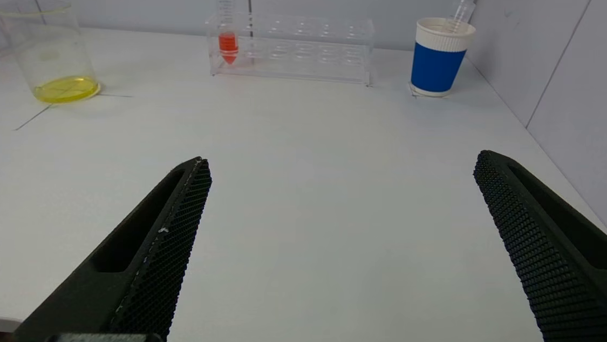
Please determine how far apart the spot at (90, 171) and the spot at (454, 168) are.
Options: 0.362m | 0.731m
0.362m
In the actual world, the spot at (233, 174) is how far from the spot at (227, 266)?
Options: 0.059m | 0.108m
0.108m
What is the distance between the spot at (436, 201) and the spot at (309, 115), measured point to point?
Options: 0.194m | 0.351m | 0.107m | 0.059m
0.194m
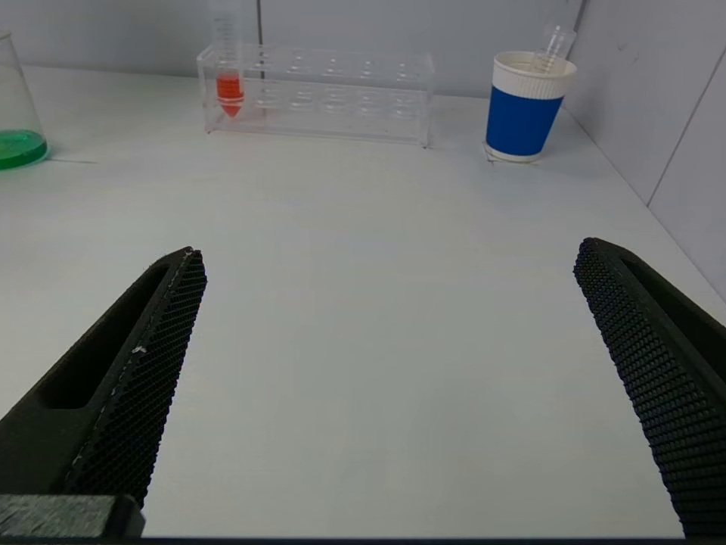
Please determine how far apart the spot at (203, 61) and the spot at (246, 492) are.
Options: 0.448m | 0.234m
0.448m
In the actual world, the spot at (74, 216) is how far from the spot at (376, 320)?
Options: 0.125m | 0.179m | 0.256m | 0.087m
0.256m
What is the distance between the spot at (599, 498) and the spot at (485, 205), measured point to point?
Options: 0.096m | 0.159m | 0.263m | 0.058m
0.263m
